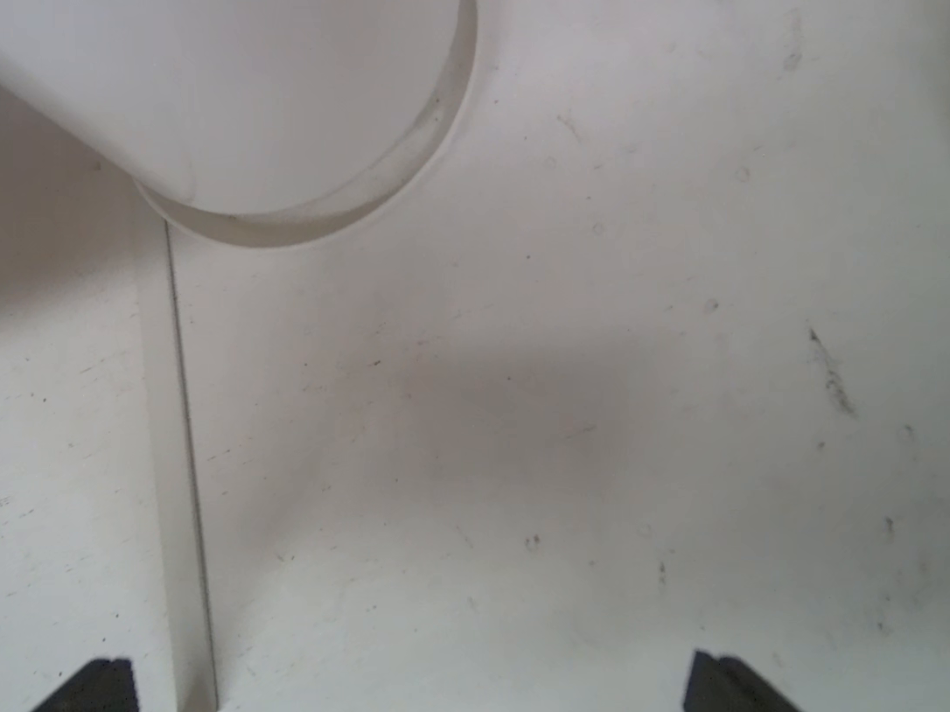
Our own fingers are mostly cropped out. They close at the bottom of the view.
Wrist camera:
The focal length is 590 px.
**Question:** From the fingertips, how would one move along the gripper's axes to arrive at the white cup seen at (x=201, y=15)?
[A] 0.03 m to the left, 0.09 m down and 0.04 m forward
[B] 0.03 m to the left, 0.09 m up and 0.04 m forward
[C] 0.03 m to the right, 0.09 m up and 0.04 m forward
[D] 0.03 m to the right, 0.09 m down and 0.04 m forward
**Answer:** [B] 0.03 m to the left, 0.09 m up and 0.04 m forward

